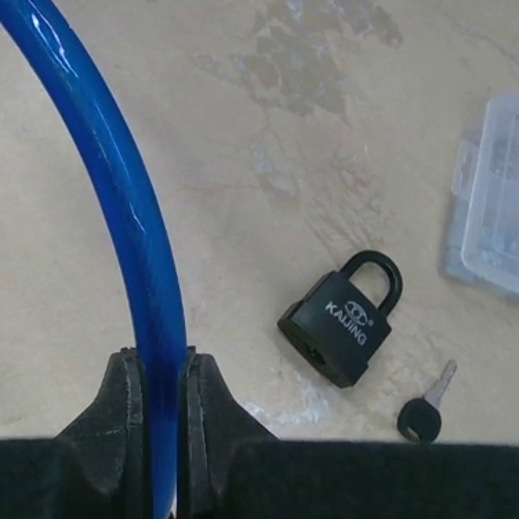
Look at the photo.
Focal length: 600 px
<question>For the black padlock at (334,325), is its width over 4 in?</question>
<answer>No.</answer>
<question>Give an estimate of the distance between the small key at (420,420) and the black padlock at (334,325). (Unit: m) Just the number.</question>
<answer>0.087</answer>
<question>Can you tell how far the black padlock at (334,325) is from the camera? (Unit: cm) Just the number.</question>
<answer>35.8</answer>
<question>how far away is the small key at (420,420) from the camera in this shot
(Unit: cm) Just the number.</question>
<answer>37.5</answer>
